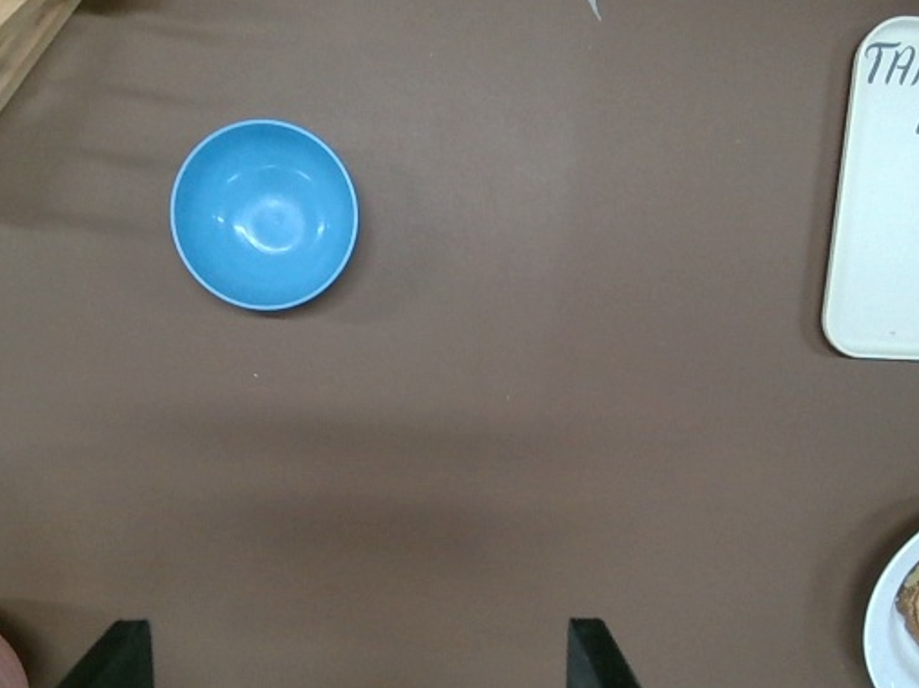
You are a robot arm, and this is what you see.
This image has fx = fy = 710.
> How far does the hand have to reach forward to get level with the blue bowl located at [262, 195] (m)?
Approximately 0.392 m
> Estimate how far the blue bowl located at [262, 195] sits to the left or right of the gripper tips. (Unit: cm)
10.2 cm left
